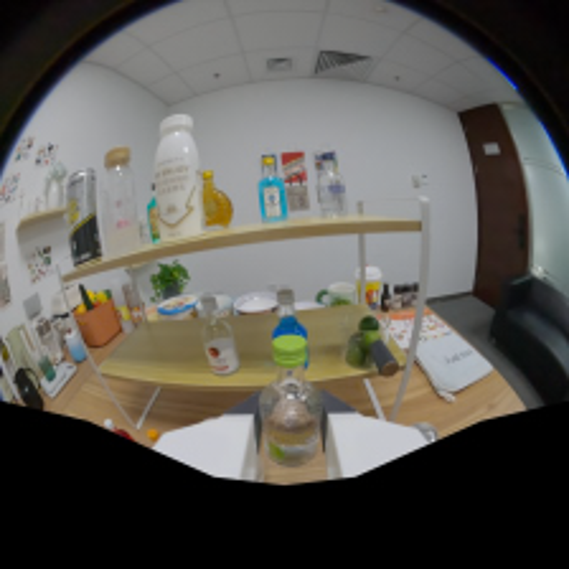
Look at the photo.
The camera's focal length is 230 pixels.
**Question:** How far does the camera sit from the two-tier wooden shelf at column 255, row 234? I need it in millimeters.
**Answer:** It's about 183 millimeters away.

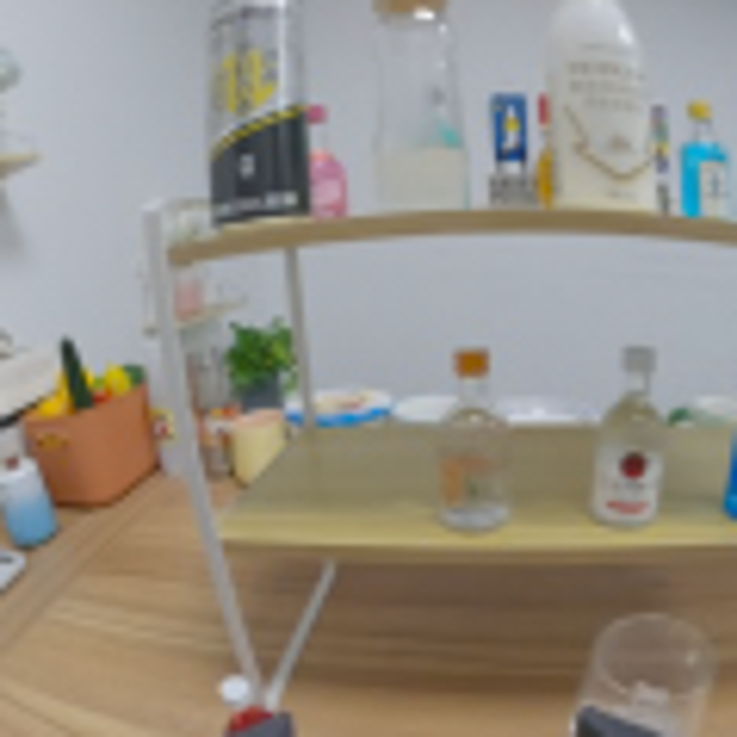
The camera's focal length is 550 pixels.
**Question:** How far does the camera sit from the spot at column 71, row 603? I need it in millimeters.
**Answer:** It's about 491 millimeters away.

